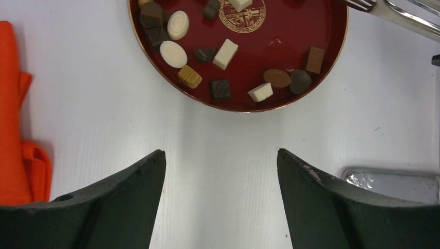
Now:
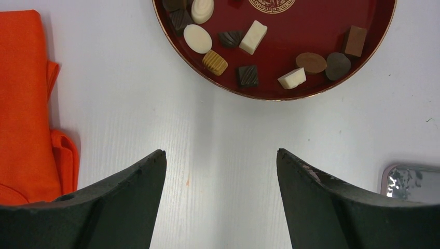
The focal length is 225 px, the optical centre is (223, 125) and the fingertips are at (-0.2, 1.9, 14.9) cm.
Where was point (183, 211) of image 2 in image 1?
[159, 218]
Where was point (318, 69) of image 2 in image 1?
[283, 84]
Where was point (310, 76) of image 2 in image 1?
[276, 90]
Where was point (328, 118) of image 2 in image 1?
[293, 127]
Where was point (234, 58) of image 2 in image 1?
[207, 73]
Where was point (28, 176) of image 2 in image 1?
out of view
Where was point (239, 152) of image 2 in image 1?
[213, 160]
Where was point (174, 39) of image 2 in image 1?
[151, 53]
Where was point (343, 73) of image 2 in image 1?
[305, 88]
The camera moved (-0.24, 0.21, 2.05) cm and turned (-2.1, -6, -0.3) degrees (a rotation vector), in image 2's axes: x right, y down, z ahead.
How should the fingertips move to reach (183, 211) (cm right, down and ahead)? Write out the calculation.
In image 1: (159, 218)
Lens distortion: small
With the camera's turn undone = (159, 218) rotated by (2.1, 6, 0.3) degrees = (184, 206)
Parallax in y = 206 - 211 = -5 px, too small to triangulate
Estimated depth ≈ 28.5 cm
Right of the camera = (x - centre x) · depth / focal length = (183 - 223) · 28.5 / 225 = -5.1 cm
Down from the camera = (y - centre y) · depth / focal length = (211 - 125) · 28.5 / 225 = 10.9 cm
From the fingertips = (right, down, depth) - fingertips = (-5.1, 10.9, 28.5) - (-0.2, 1.9, 14.9) = (-4.9, 9.0, 13.6) cm
Between the fingers? no
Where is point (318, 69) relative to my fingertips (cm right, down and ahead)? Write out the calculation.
In image 1: (283, 84)
Lens distortion: small
With the camera's turn undone = (283, 84) rotated by (2.1, 6, 0.3) degrees = (310, 74)
Parallax in x = 310 - 318 = -8 px, too small to triangulate
Estimated depth ≈ 27.2 cm
Right of the camera = (x - centre x) · depth / focal length = (318 - 223) · 27.2 / 225 = 11.5 cm
Down from the camera = (y - centre y) · depth / focal length = (69 - 125) · 27.2 / 225 = -6.8 cm
From the fingertips = (right, down, depth) - fingertips = (11.5, -6.8, 27.2) - (-0.2, 1.9, 14.9) = (11.7, -8.7, 12.3) cm
Between the fingers? no
